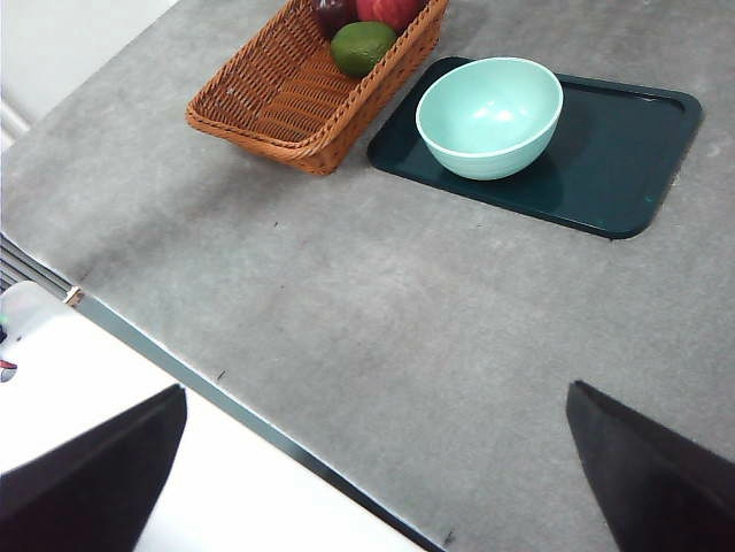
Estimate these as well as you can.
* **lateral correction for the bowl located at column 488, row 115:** 10.4cm right
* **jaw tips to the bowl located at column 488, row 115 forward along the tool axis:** 39.9cm
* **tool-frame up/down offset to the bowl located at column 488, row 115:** 3.5cm up
